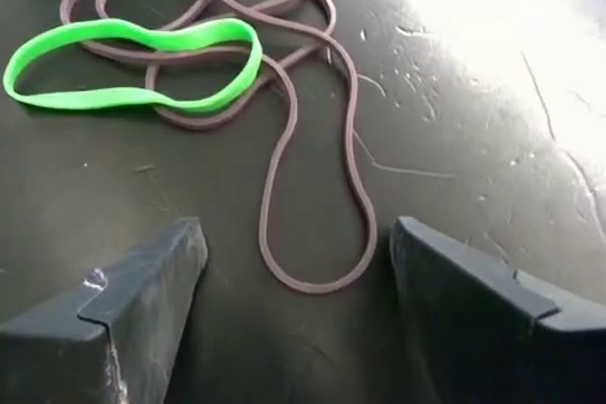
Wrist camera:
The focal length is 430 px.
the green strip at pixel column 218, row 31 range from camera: 125 mm
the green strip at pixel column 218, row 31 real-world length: 70 mm
